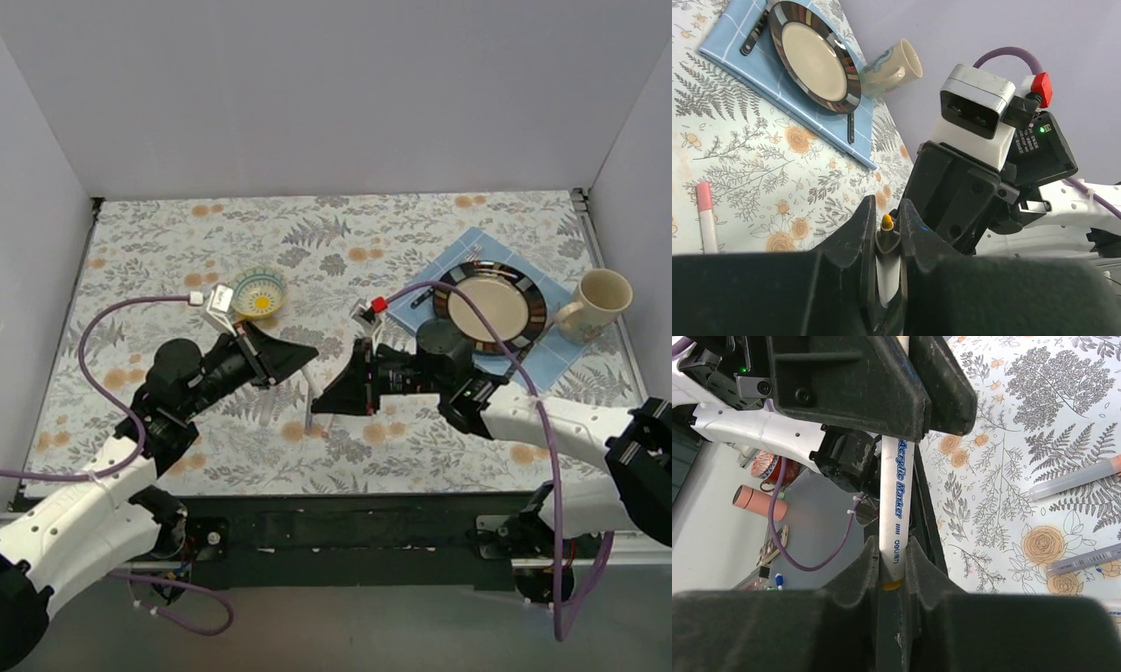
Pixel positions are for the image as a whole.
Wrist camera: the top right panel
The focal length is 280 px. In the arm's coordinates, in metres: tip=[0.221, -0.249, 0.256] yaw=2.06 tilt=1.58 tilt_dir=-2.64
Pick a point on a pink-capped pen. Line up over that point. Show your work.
Pink-capped pen: pixel (703, 216)
Spot straight below the gripper: (680, 281)
Offset right in the image ≈ -0.011 m, ignoring height (the point only appears right of the landing spot because of the viewpoint)
Offset up in the image ≈ 0.062 m
Image right, in the arm's axes = (cos(yaw), sin(yaw)) = (cos(2.06), sin(2.06)) = (-0.470, 0.883)
Image up, in the arm's axes = (-sin(yaw), cos(yaw)) = (-0.883, -0.470)
Move = offset right * image right + offset up * image up = -0.011 * (-0.470, 0.883) + 0.062 * (-0.883, -0.470) = (-0.050, -0.039) m
Target = tip + move = (0.221, -0.249) + (-0.050, -0.039) = (0.171, -0.288) m
Distance to move = sqrt((-0.050)^2 + (-0.039)^2) = 0.063 m
Lined up to begin with (within 0.02 m)? 0.063 >= 0.02, so no
